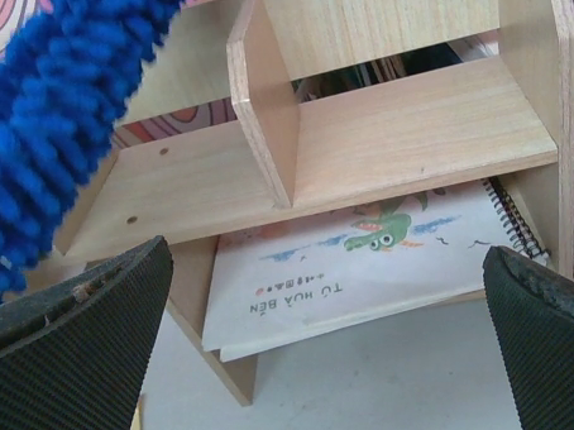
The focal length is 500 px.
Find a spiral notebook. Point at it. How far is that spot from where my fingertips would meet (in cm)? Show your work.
Where the fingertips would meet: pixel (327, 253), depth: about 14.9 cm
Spiral notebook: pixel (359, 253), depth: about 45.3 cm
Ahead = object depth - fingertip depth = 45.3 - 14.9 = 30.4 cm
Right of the fingertips: about 2.6 cm
Down from the fingertips: about 3.5 cm
Straight-line distance = sqrt(ahead^2 + right^2 + down^2) = sqrt(30.4^2 + 2.6^2 + 3.5^2) = 30.7 cm
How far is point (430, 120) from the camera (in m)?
0.38
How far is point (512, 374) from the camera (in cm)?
12.7
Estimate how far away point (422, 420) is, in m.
0.47
